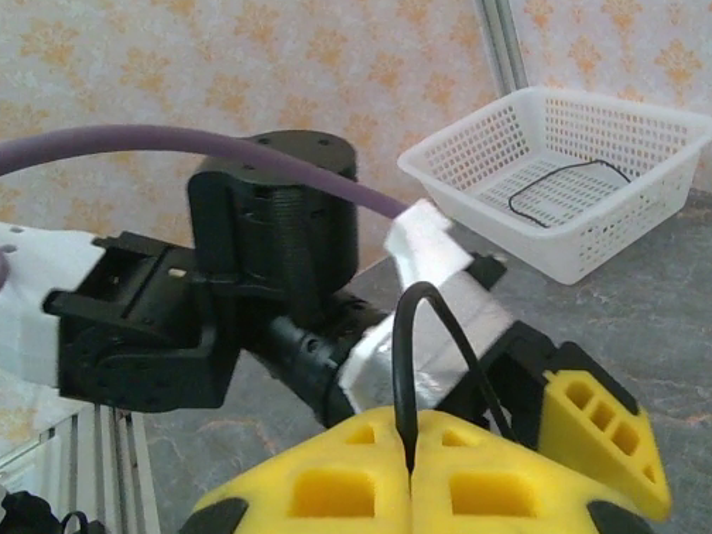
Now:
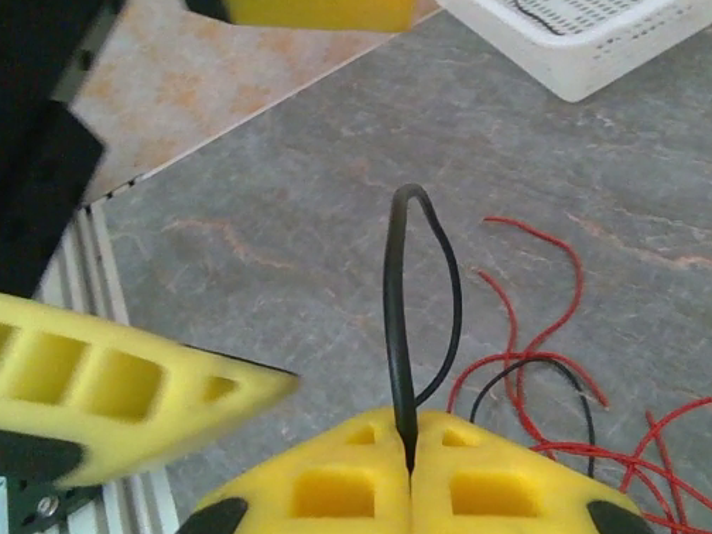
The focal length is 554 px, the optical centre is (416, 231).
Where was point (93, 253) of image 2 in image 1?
[130, 460]
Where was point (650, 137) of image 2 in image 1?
[644, 309]
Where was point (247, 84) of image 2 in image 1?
hidden
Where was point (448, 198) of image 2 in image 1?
hidden
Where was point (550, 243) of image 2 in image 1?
hidden
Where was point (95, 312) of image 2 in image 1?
[126, 520]
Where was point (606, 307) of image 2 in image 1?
hidden
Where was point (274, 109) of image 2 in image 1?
hidden
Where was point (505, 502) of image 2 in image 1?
on the gripper
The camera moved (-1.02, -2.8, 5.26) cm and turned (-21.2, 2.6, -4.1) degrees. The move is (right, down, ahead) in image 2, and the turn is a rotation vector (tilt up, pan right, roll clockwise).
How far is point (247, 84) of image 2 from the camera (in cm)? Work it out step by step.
Same point in image 1: hidden, so can't triangulate
Depth by eye: about 72.0 cm
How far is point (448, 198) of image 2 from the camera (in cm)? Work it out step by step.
Same point in image 1: hidden, so can't triangulate
Depth by eye: about 51.6 cm
